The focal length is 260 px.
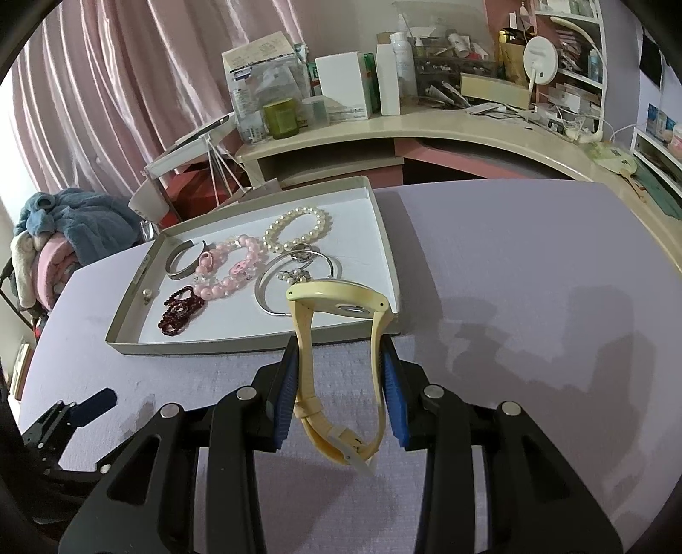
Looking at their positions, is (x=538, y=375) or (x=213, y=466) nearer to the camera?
(x=213, y=466)

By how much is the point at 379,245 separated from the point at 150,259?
11.55 inches

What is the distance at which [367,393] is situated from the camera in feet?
0.507

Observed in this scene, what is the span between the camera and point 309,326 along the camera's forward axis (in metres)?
0.117

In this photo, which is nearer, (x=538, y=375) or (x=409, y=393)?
(x=409, y=393)

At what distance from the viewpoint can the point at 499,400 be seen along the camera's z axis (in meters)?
0.130

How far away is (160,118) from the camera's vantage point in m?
0.676

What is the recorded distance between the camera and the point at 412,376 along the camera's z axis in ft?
0.286

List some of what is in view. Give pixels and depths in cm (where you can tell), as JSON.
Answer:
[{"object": "tray", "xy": [128, 341]}, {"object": "pale yellow watch", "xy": [337, 298], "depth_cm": 10.9}]

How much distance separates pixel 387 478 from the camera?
115mm

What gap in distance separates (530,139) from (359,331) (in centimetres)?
57.5

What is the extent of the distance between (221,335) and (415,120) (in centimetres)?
60.1

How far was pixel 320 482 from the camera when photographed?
4.71 inches

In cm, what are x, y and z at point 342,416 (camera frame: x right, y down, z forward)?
(0.1, 8.6, 14.7)

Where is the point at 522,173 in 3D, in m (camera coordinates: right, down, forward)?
(0.381, -0.218, 0.421)

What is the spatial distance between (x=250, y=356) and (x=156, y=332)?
0.128 m

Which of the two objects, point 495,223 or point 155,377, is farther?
point 495,223

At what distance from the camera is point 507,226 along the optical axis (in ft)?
0.744
